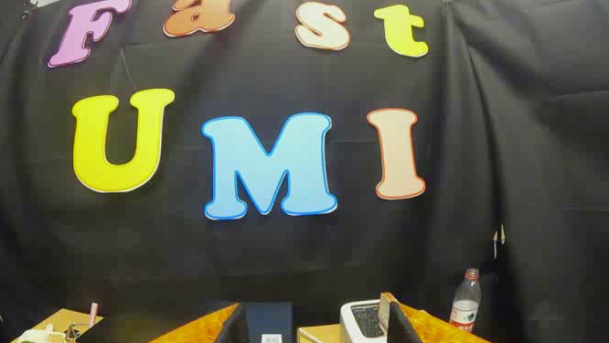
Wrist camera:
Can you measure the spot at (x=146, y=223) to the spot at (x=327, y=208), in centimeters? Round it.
49 centimeters.
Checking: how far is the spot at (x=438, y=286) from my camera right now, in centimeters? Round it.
80 centimeters.
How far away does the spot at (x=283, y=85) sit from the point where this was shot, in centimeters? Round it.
81 centimeters.
